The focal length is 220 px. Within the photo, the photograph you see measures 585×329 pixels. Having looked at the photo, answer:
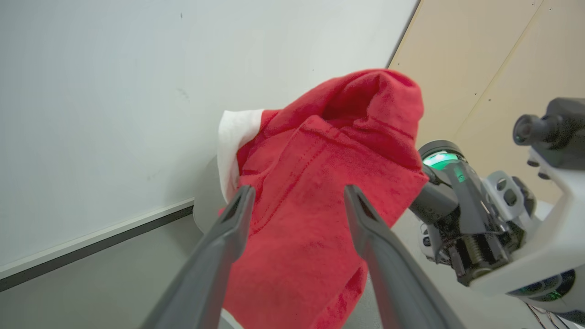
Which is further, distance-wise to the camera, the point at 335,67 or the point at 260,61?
the point at 335,67

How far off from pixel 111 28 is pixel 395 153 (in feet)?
1.708

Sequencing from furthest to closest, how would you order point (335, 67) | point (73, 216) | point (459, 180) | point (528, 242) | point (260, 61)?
point (335, 67)
point (260, 61)
point (73, 216)
point (459, 180)
point (528, 242)

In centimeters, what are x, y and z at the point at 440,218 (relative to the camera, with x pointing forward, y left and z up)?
(15.1, -10.1, -3.0)

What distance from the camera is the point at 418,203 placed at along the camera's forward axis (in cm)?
14.9

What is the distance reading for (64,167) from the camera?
0.427m

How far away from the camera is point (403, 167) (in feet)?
0.424

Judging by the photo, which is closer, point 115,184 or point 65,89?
point 65,89

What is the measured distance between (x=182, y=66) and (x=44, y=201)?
0.405 meters

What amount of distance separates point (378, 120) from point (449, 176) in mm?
93

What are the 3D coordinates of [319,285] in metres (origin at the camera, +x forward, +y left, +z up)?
(0.123, -0.015, -0.062)

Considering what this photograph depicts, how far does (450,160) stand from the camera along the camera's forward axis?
7.37 inches

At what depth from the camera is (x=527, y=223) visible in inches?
4.63

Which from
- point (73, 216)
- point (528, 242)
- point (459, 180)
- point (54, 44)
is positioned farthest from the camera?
point (73, 216)

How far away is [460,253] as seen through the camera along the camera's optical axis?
13.9 cm

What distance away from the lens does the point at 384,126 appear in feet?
0.408

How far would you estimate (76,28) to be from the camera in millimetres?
343

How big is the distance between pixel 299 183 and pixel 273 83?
718mm

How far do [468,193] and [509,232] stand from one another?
0.033 meters

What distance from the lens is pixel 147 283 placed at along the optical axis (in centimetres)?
57.9

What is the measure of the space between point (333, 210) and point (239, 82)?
63.8 centimetres

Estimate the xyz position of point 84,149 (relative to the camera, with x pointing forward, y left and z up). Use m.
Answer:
(0.442, 0.427, 0.050)

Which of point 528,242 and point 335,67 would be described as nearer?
point 528,242
